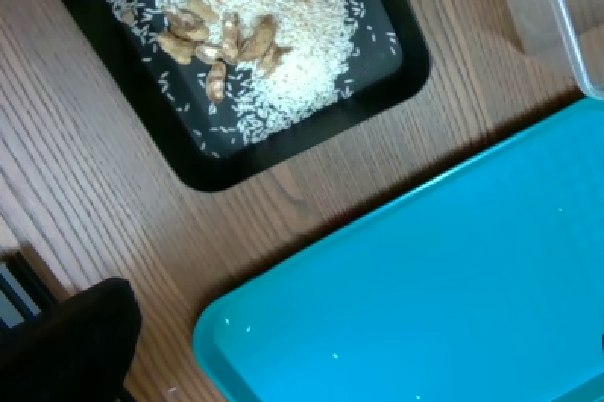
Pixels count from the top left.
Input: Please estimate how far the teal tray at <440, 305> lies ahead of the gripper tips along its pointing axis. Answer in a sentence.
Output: The forward offset of the teal tray at <440, 305> from the gripper's fingertips along the gripper's pointing direction is 25.0 centimetres.
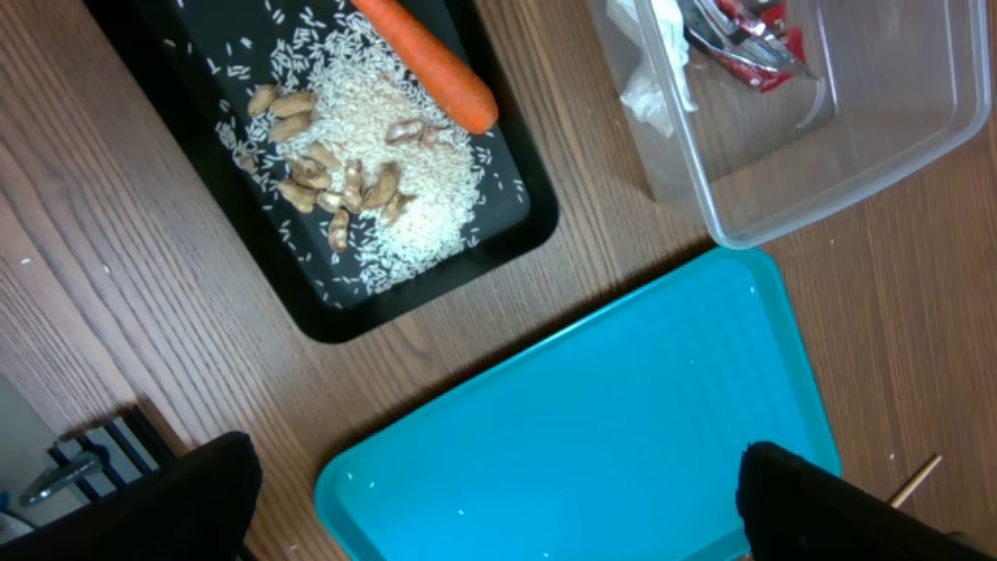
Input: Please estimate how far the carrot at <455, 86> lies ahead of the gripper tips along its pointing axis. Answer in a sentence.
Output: The forward offset of the carrot at <455, 86> from the gripper's fingertips along the gripper's pointing direction is 26.0 centimetres.
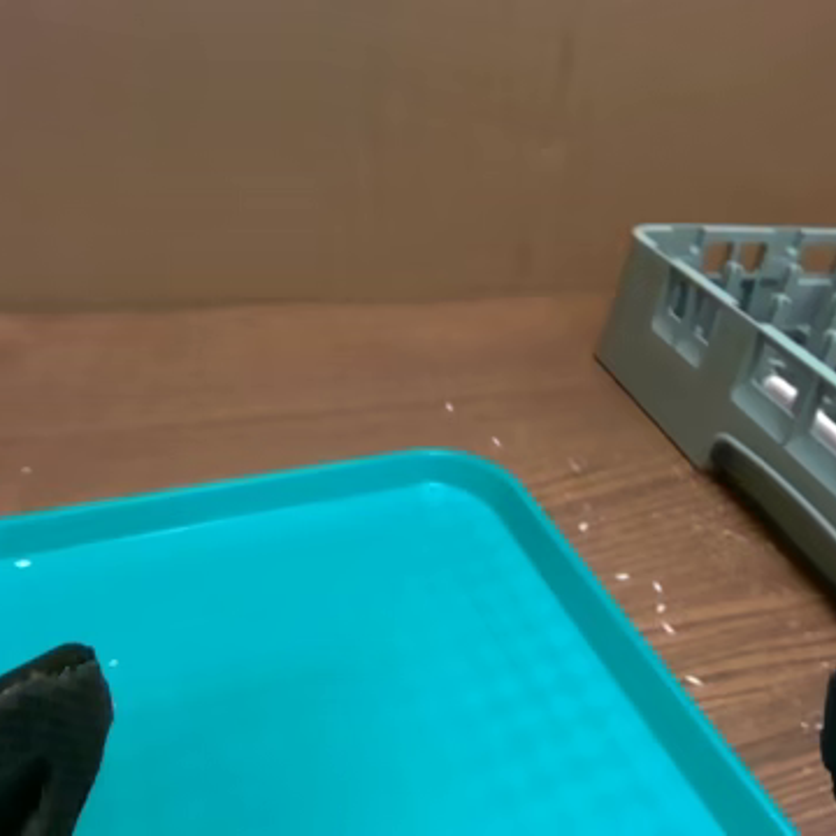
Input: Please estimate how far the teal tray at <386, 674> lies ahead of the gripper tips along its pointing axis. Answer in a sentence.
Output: The forward offset of the teal tray at <386, 674> from the gripper's fingertips along the gripper's pointing direction is 16.8 centimetres.
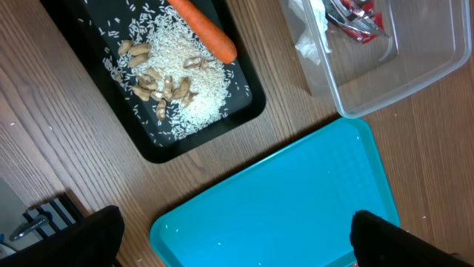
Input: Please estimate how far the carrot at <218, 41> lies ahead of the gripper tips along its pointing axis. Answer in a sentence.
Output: The forward offset of the carrot at <218, 41> from the gripper's fingertips along the gripper's pointing direction is 26.0 centimetres.
